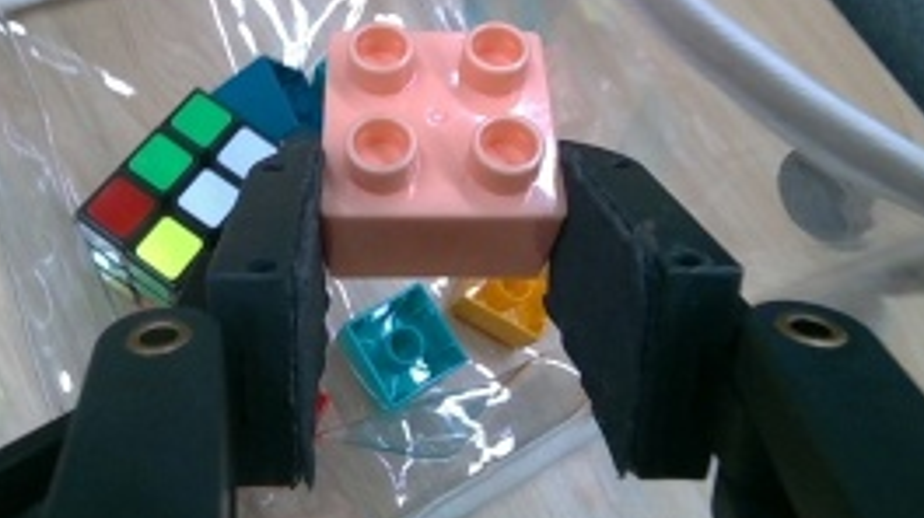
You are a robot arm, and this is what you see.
1. Suppose the pink brick at pixel 439,152 stays put and the colour cube at pixel 169,190 gets nudged away from it. Seen from the camera, does the colour cube at pixel 169,190 slide left or right?
Left.
2. If you index the photo as a matrix with rows counted from the top, does the colour cube at pixel 169,190 sit in an earlier row than the teal brick at pixel 400,348?
Yes.
3. If you extend the line from the pink brick at pixel 439,152 through the colour cube at pixel 169,190 beyond the colour cube at pixel 169,190, does it keep heading left or right horizontally?
Left.
4. Suppose the colour cube at pixel 169,190 and the pink brick at pixel 439,152 were shifted, keeping their distances from the camera, so it looked straight through both. Which would be in front, the pink brick at pixel 439,152 or the colour cube at pixel 169,190?
The pink brick.
5. A graduated filter darkens the photo progressively toward its top edge. Which of the teal brick at pixel 400,348 or the pink brick at pixel 439,152 gets darkened more?
The pink brick.
